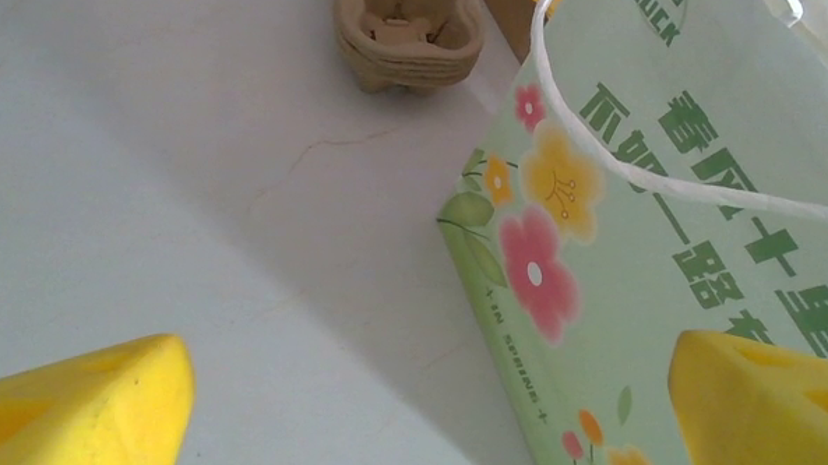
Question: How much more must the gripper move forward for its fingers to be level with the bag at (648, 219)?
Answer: 10.2 cm

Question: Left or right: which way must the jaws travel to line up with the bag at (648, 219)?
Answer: right

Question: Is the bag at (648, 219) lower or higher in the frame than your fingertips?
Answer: higher

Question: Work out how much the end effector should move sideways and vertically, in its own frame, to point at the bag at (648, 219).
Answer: 8.1 cm right / 3.5 cm down

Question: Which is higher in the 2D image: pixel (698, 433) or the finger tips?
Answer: the finger tips

